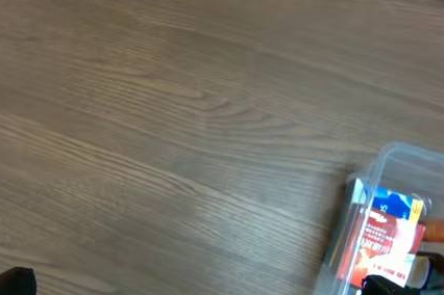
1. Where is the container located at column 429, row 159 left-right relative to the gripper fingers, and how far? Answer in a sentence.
I need to move sideways to line up with the container located at column 429, row 159, and the move is 0.243 m right.
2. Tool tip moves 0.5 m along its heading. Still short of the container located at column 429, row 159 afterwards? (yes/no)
No
